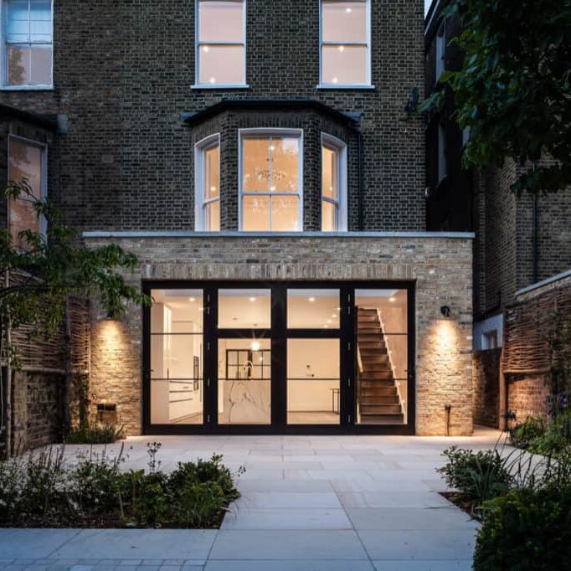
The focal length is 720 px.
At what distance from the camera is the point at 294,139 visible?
15930 millimetres

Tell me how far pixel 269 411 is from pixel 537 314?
5772 millimetres

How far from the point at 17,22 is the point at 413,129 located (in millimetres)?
9749

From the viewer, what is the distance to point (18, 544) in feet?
19.5

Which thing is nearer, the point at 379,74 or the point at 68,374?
the point at 68,374

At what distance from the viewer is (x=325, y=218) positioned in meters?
16.3

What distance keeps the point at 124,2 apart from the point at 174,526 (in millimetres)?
13766

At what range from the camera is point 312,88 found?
662 inches

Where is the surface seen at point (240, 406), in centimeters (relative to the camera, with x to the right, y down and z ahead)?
(-93, 251, 1485)

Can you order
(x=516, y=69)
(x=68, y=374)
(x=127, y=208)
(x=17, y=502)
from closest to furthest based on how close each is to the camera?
(x=516, y=69), (x=17, y=502), (x=68, y=374), (x=127, y=208)

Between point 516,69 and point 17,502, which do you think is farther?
point 17,502

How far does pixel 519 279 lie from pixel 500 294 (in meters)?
1.57

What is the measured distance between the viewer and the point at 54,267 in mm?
6551

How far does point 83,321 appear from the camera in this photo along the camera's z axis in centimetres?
1449

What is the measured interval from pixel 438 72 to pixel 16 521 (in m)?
18.9

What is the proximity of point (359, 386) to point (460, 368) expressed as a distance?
2092 millimetres

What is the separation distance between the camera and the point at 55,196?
16.5 m

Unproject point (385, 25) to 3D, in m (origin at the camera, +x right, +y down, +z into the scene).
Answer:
(2.35, -6.12, 16.86)

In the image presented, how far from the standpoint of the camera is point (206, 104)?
54.9 feet

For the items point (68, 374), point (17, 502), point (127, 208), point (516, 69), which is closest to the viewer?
point (516, 69)

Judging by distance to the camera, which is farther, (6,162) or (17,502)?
(6,162)

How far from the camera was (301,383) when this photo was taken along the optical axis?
14.9m

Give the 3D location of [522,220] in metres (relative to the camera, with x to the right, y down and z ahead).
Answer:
(5.52, -1.51, 16.66)
